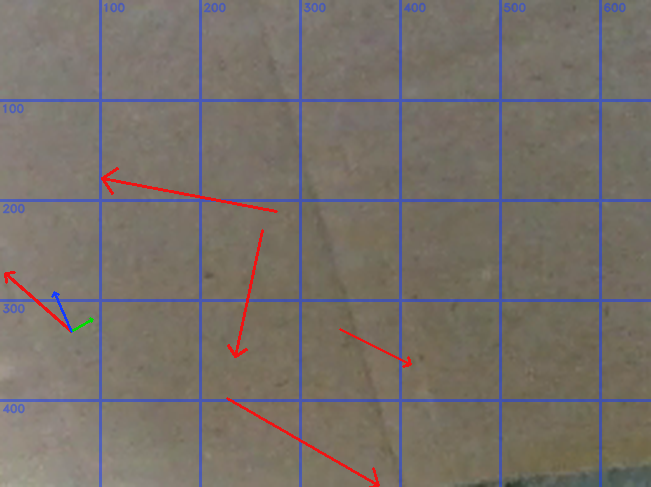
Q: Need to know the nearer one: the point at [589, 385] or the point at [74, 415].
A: The point at [589, 385].
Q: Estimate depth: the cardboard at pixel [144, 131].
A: Approx. 9.4 cm.
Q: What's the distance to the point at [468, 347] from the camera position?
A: Approx. 9.0 cm.
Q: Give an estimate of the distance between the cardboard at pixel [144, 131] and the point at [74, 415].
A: Approx. 3.6 cm.
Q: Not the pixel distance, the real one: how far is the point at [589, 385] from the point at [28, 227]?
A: Approx. 5.8 cm.
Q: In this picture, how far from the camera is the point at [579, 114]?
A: Approx. 8.0 cm.
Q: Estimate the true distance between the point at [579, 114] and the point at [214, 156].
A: Approx. 3.3 cm.
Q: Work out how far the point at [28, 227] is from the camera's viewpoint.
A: Approx. 10.3 cm.
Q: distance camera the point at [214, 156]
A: Approx. 9.2 cm.
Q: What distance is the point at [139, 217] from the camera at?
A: Approx. 9.7 cm.
